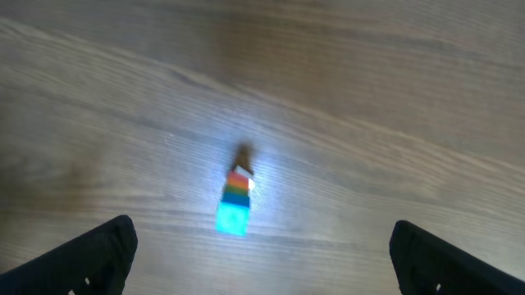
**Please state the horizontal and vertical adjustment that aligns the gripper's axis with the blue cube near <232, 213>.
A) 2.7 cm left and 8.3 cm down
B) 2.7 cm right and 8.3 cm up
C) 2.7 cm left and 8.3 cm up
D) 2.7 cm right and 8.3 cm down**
A

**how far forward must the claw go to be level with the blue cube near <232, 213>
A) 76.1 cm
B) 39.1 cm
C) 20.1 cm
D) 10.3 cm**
D

